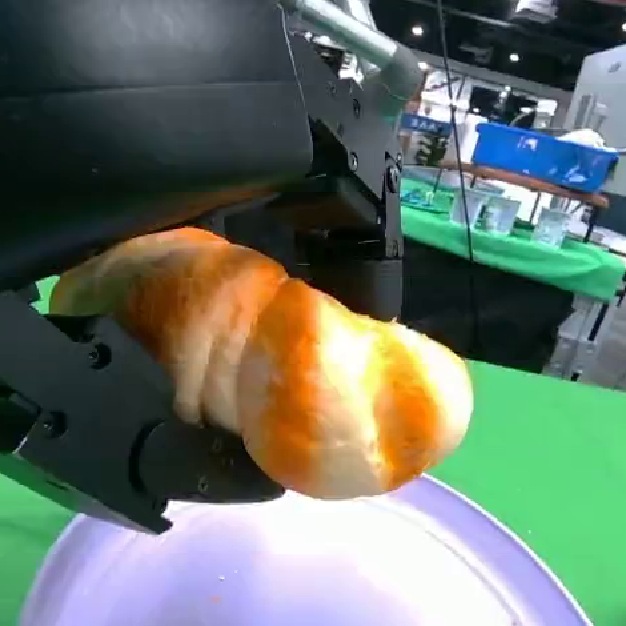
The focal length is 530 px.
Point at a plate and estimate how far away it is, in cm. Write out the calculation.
Pixel: (291, 586)
Opposite edges: (45, 557), (537, 557)
Size in the image = 537 - 45 = 492 px
Physical size ≈ 18.7 cm
Depth = focal length · physical size / size in the image = 530 · 18.7 / 492 = 20.1 cm
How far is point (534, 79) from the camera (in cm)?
378.2
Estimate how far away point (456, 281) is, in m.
0.856
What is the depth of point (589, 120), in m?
1.323
